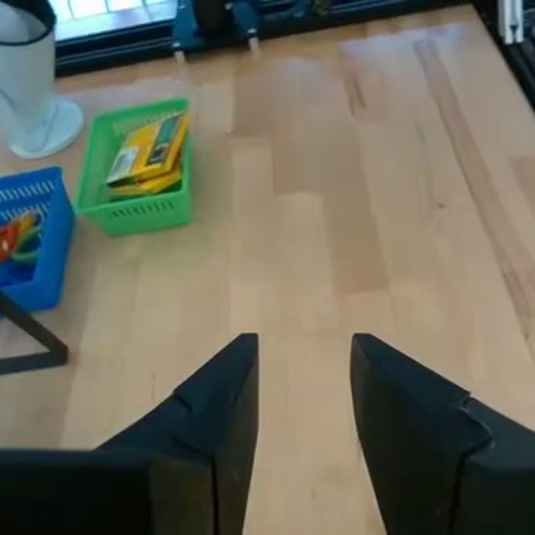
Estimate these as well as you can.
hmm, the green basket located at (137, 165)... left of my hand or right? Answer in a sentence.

That's left.

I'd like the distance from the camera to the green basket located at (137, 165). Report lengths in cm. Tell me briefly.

Around 50.1 centimeters.

